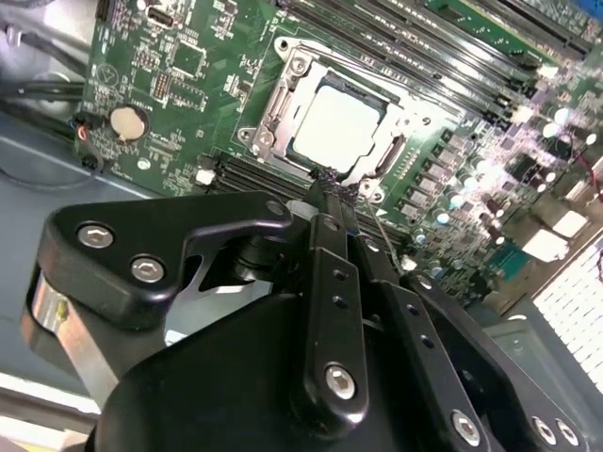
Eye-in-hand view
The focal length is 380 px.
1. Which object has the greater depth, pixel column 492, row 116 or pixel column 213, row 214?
Pixel column 492, row 116.
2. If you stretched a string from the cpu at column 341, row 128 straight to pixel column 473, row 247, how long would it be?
13.3 cm.
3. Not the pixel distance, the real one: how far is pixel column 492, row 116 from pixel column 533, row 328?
13.4 cm.
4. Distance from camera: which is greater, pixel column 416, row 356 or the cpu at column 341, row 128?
The cpu at column 341, row 128.
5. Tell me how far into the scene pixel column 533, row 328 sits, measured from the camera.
23.2 cm.
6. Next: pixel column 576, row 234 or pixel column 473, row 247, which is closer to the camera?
Pixel column 576, row 234.
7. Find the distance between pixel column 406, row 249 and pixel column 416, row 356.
18.3 cm.
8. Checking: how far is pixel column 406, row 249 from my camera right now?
25.3 cm.
